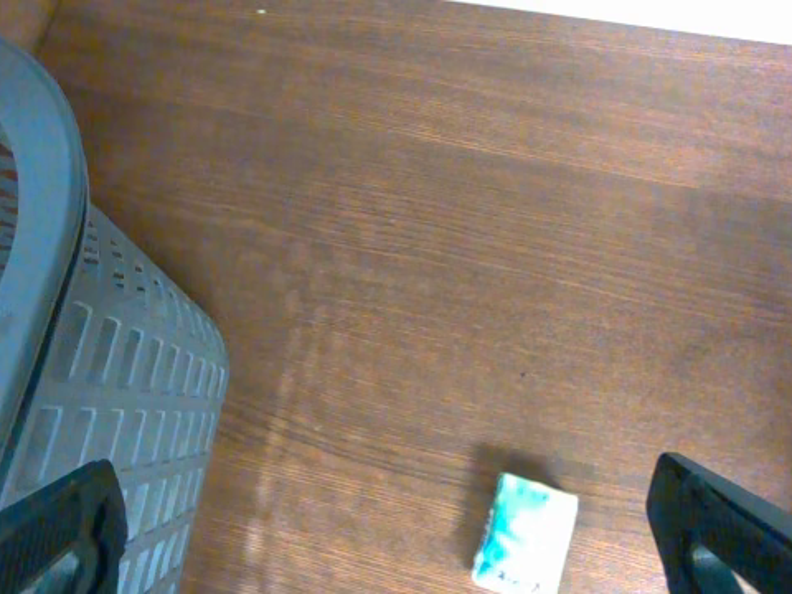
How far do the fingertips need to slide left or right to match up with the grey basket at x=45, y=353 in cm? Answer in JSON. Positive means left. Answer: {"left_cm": 9.9}
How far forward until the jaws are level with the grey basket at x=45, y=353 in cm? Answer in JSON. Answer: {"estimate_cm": 6.0}
